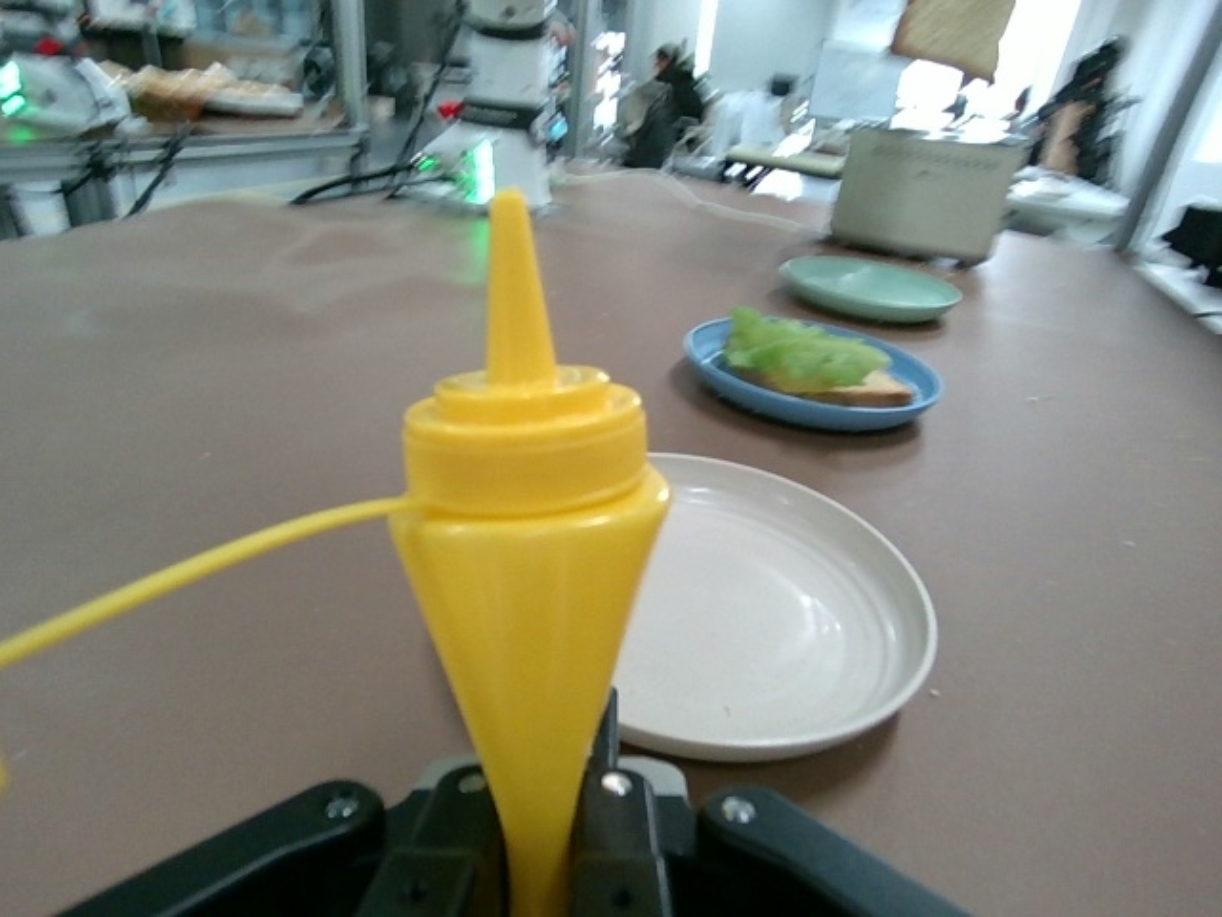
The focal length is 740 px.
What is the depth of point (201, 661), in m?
0.27
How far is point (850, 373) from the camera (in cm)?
52.2
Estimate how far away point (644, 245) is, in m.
0.99
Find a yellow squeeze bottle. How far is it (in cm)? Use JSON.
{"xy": [524, 533], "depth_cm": 9.6}
